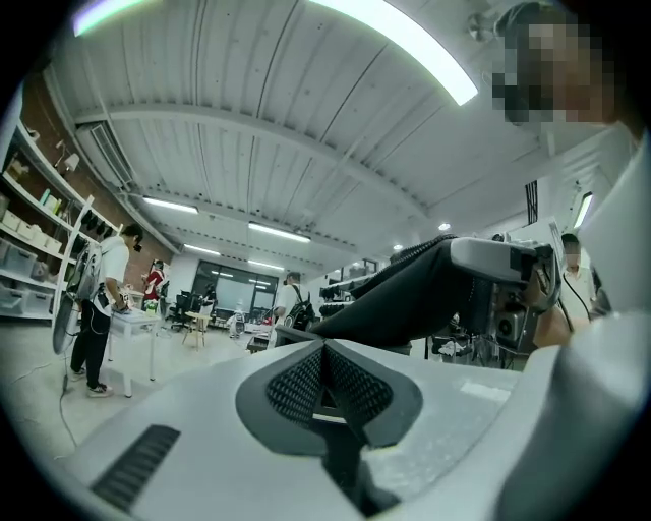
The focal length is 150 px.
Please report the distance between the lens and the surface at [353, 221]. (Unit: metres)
2.875 metres.

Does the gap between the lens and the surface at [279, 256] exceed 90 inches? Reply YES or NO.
YES.

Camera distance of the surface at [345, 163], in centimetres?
152.5 centimetres.

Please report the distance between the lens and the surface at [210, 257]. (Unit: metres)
4.616 metres.

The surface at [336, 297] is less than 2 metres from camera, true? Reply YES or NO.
NO.

